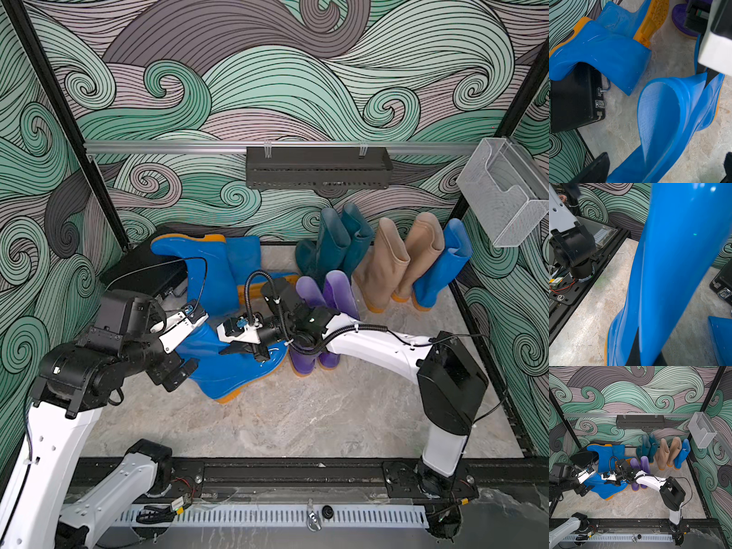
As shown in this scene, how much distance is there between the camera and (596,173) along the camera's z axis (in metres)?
0.087

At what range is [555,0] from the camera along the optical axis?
0.499 metres

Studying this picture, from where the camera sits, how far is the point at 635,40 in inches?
15.63

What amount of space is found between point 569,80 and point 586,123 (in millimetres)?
175

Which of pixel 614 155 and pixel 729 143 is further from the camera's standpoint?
pixel 614 155

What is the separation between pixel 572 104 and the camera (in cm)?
50.2

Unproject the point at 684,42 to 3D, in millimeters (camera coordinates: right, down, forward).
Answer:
(153, -159, 390)

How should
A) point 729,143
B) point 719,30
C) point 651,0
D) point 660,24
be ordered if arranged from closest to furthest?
point 719,30
point 729,143
point 651,0
point 660,24

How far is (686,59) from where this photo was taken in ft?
1.239

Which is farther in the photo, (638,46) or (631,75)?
(631,75)

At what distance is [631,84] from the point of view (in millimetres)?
427

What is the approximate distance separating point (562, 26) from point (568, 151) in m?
0.461

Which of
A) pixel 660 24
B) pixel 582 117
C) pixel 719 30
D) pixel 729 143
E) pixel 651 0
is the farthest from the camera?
pixel 582 117

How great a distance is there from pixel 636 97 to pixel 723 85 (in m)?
0.296

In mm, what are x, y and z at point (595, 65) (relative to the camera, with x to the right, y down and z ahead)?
(-144, -81, 441)

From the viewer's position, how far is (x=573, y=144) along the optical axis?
548 mm

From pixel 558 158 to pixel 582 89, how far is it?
23.1 centimetres

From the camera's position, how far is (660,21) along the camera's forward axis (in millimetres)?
428

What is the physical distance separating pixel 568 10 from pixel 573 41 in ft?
0.585

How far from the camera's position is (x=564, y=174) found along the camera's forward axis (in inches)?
17.64

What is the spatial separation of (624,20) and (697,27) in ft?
1.323

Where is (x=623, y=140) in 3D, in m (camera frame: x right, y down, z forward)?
(-0.053, 0.161, 0.448)
